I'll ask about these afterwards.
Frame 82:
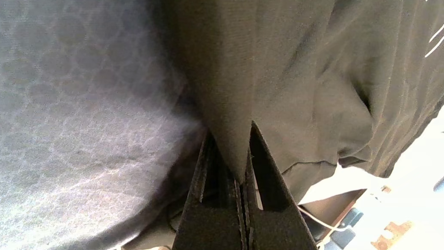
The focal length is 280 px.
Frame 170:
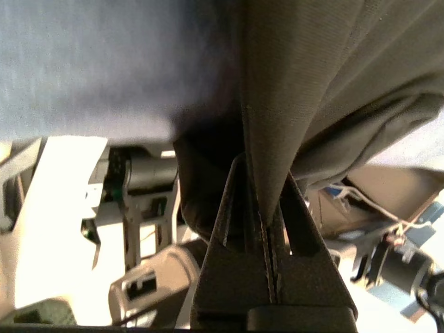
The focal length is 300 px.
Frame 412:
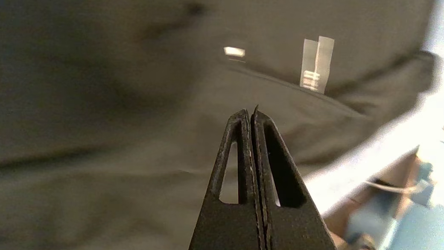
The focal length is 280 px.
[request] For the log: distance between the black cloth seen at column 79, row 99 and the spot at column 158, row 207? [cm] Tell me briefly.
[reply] Straight line: 8.8 cm.
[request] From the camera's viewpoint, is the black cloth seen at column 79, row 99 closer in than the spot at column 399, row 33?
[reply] Yes.
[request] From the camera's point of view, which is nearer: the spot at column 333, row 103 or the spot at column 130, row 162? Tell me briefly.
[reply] The spot at column 130, row 162 is closer to the camera.
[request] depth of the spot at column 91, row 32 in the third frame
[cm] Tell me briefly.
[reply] About 13.6 cm from the camera.
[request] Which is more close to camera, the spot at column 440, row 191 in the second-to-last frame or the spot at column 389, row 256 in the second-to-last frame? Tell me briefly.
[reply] The spot at column 389, row 256 in the second-to-last frame is nearer.
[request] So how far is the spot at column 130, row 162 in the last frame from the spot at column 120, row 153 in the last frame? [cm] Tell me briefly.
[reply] The distance is about 0.9 cm.
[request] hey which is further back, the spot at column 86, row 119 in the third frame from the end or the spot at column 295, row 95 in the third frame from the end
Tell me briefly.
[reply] The spot at column 295, row 95 in the third frame from the end.
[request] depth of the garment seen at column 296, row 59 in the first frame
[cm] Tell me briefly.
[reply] Roughly 13.7 cm.
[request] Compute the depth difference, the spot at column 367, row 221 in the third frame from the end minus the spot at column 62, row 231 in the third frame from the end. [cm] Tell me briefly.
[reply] It's 116.3 cm deeper.
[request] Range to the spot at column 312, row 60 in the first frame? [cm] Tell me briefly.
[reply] The depth is 14.3 cm.
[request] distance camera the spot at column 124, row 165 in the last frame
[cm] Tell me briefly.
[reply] The spot at column 124, row 165 in the last frame sits about 16.5 cm away.
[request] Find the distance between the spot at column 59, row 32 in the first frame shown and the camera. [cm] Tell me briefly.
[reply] 6.1 cm from the camera.
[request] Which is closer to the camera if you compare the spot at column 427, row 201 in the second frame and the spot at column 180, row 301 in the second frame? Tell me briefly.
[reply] The spot at column 180, row 301 in the second frame sits closer.
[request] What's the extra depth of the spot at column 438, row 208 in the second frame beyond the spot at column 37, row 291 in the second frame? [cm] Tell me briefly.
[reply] The spot at column 438, row 208 in the second frame sits 47.0 cm further back.
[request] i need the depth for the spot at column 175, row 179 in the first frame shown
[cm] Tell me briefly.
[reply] The depth is 13.9 cm.
